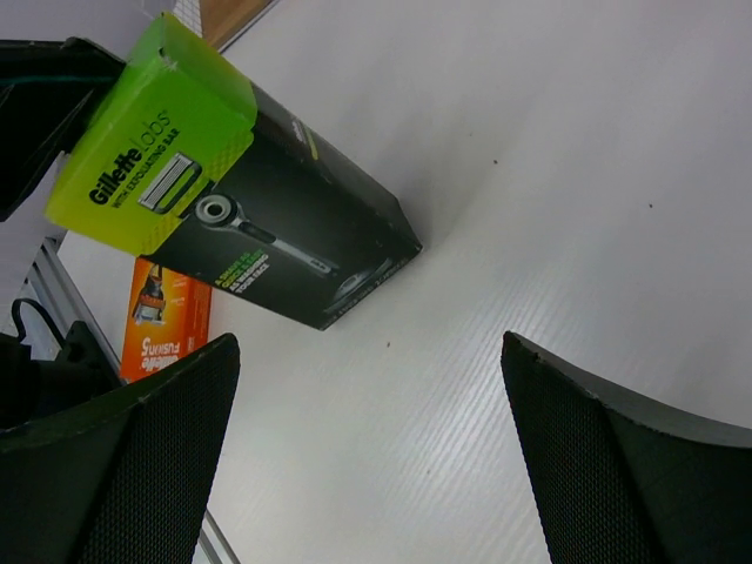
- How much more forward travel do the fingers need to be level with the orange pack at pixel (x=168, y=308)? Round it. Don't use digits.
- Eighteen centimetres
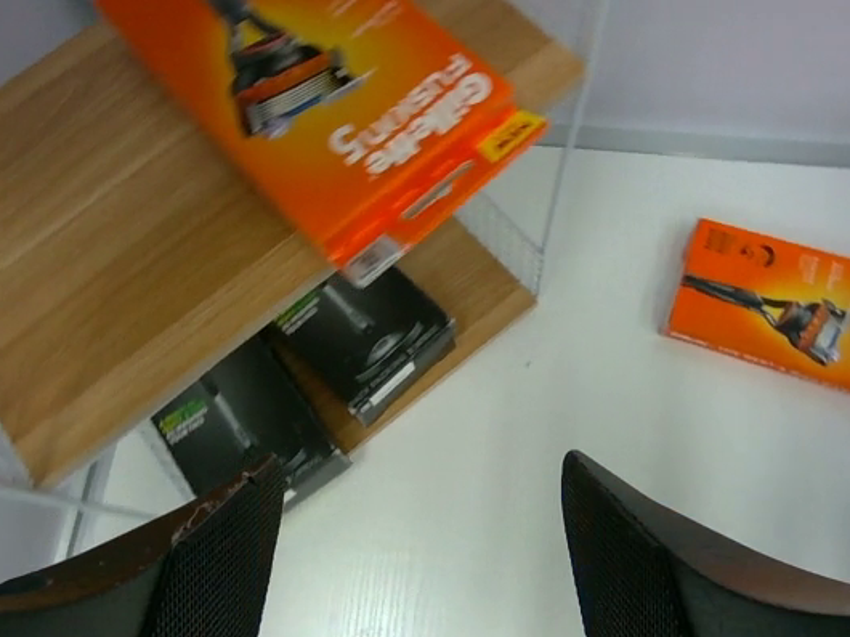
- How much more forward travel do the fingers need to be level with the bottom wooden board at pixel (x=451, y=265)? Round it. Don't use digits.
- Thirty-three centimetres
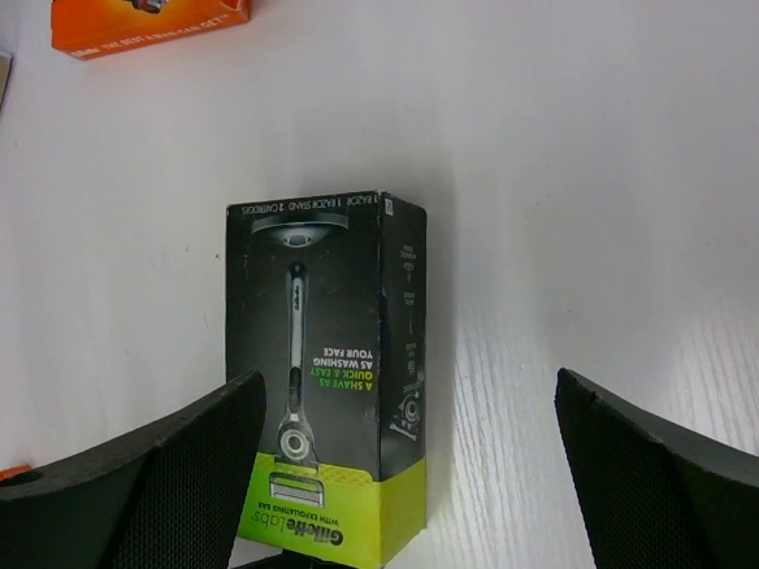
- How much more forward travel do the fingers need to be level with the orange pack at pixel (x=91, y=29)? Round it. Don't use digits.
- Thirty-two centimetres
